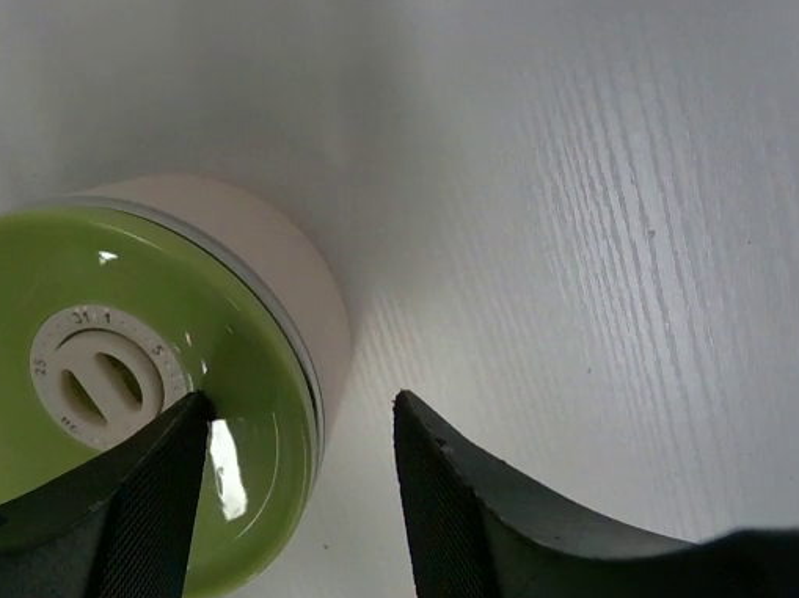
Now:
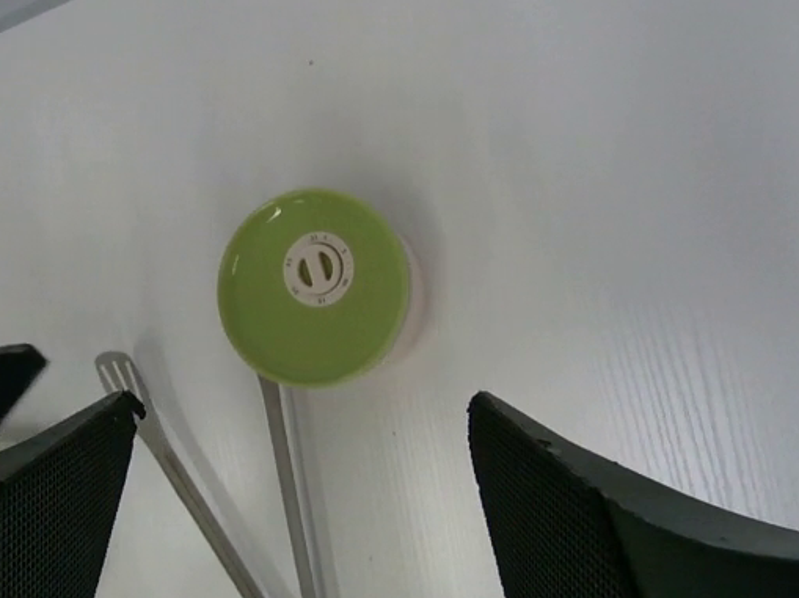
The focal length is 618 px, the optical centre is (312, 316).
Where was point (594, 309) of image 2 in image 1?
[672, 341]
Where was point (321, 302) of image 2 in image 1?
hidden
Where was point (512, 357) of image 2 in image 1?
[517, 425]
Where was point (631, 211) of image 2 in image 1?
[770, 141]
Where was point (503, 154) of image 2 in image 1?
[489, 22]
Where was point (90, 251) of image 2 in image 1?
out of view
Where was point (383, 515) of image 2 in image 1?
out of view
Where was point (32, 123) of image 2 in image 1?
out of view
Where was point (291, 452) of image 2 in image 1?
hidden
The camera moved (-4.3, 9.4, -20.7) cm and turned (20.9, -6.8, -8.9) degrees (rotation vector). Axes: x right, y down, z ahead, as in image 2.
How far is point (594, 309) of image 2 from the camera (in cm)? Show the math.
Match in image 1: (672, 341)
Lens distortion: small
Without the rotation = (672, 341) rotated by (-20.9, 6.8, 8.9) degrees = (797, 671)
Parallax in y = 671 - 309 = 362 px
Pixels from centre = 671 - 316 = 355 px
Depth = (focal length · move down - pixels from centre · move ahead) / parallax = (618 · 9.4 - 355 · (-20.7)) / 362 = (5809.2 - (-7348.5)) / 362 = 13157.7 / 362 = 36.3 cm
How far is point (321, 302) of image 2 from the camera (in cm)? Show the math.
Match in image 1: hidden, so can't triangulate
Depth by eye ≈ 35.0 cm
